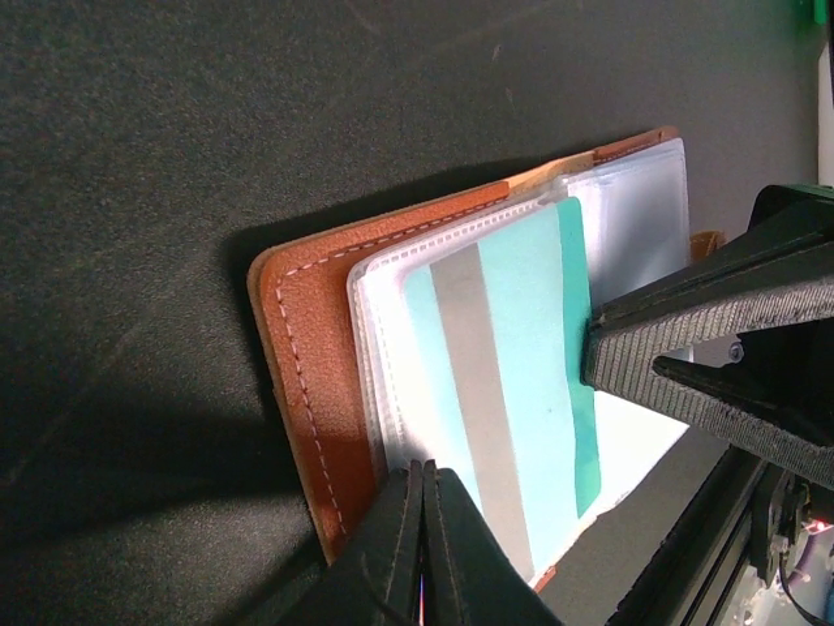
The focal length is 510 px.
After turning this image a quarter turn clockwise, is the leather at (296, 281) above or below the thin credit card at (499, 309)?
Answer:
above
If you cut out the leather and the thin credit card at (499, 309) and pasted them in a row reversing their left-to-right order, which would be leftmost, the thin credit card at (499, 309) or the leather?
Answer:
the thin credit card
